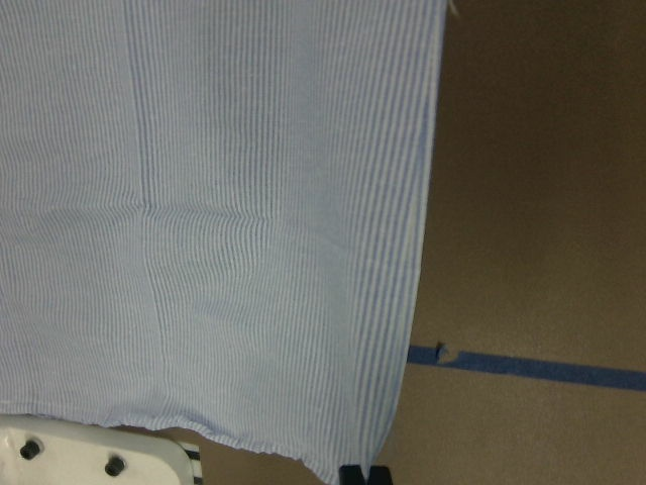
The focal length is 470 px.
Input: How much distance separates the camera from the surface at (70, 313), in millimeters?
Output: 261
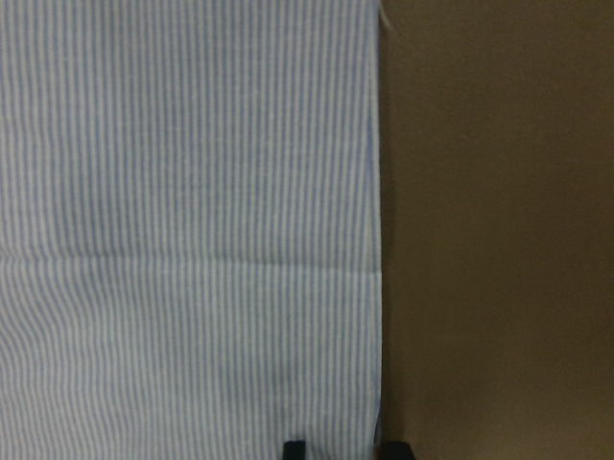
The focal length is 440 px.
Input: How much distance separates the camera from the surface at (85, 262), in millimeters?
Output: 143
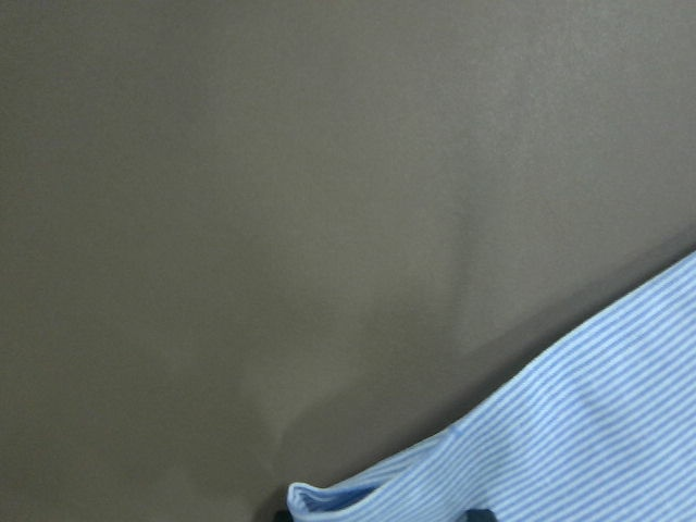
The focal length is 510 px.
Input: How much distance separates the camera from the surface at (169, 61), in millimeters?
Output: 143
